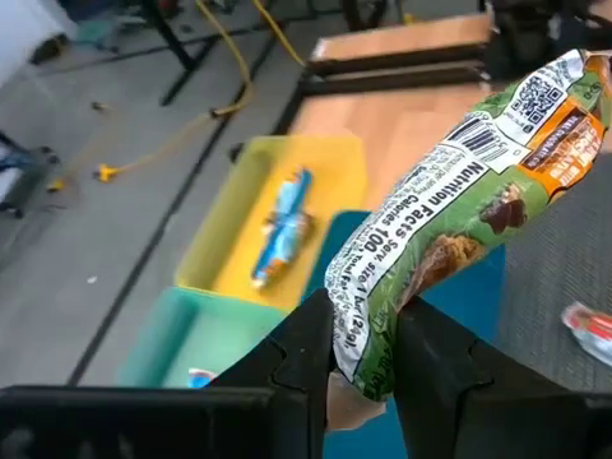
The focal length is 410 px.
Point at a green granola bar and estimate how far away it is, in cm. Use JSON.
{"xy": [467, 217], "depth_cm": 9.3}
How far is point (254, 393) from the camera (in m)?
0.036
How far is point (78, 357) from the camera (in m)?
1.825
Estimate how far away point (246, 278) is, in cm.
55.8
